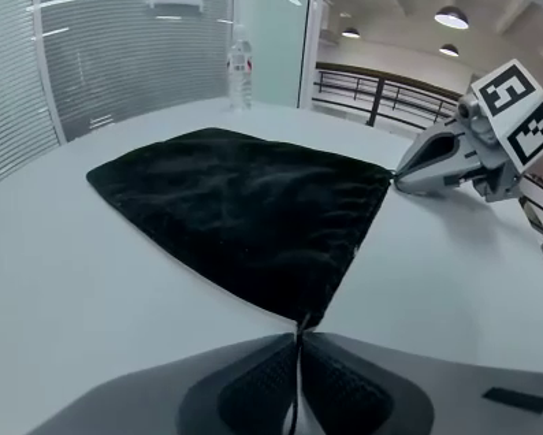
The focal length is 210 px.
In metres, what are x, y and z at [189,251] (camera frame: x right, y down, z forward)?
(-0.060, 0.024, 0.147)

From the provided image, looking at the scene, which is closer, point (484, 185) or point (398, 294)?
point (398, 294)

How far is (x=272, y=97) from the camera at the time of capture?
1914 mm

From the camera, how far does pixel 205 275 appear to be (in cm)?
13.5

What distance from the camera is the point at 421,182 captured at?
20.0 cm

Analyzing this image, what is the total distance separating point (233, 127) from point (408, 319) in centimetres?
43.3

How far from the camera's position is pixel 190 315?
0.115 meters

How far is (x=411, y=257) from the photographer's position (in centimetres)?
14.7

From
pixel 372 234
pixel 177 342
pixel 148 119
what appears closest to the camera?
pixel 177 342

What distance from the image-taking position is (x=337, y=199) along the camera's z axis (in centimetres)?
20.1

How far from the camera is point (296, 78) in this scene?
1914 millimetres

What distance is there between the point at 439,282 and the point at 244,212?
173mm

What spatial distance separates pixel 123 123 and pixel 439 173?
29.40 inches

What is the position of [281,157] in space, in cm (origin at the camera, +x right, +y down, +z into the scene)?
(1.2, -8.0, 27.4)

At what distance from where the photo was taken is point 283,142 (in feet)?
1.055

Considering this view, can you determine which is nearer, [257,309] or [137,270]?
[257,309]

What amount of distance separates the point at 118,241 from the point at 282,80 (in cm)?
219.0
